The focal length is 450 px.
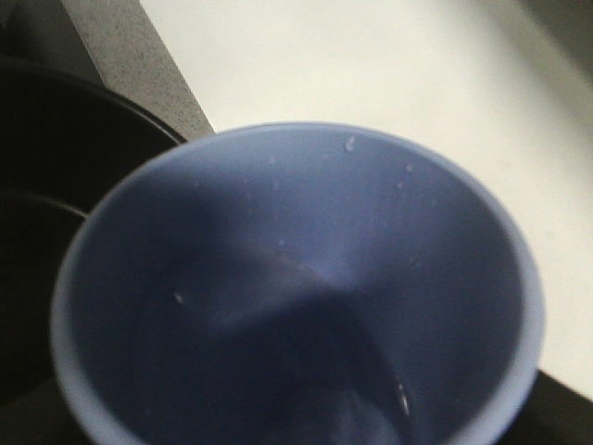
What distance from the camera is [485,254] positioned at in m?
0.099

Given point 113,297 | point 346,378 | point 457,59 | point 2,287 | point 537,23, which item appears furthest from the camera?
point 457,59

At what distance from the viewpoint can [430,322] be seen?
114 millimetres

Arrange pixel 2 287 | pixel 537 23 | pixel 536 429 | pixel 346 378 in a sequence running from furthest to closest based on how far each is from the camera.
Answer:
pixel 537 23, pixel 2 287, pixel 346 378, pixel 536 429

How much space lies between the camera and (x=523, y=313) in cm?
8.7

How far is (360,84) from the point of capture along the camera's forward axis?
0.363m

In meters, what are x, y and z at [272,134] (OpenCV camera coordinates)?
(-0.007, -0.018, 0.108)

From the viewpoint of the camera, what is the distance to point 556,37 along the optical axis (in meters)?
0.287

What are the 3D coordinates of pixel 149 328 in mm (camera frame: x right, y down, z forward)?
(-33, 26, 101)

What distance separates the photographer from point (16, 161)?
0.227 meters

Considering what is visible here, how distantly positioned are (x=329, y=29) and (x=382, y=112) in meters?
0.084

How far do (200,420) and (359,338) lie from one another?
67 millimetres

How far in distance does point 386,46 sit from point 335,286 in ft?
0.874

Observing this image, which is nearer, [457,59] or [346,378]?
[346,378]

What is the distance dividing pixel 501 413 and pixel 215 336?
55 mm

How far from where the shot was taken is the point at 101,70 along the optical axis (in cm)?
41.5

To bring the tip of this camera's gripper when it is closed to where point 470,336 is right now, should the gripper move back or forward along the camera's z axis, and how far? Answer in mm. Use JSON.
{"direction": "back", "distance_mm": 22}

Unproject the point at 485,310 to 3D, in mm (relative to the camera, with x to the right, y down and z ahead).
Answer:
(39, 21, 96)

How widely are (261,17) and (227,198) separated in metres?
0.346

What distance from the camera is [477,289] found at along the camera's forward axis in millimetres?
100

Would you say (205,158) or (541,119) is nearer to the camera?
(205,158)

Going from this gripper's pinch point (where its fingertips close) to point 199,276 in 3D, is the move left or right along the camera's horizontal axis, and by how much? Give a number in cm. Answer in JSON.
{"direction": "left", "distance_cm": 2.6}

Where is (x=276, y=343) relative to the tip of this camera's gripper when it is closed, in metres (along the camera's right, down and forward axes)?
(-0.007, 0.005, 0.010)

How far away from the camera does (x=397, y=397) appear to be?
81 mm

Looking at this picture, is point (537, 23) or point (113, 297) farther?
point (537, 23)

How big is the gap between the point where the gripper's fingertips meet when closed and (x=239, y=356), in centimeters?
1.8

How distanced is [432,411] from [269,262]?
0.216 feet
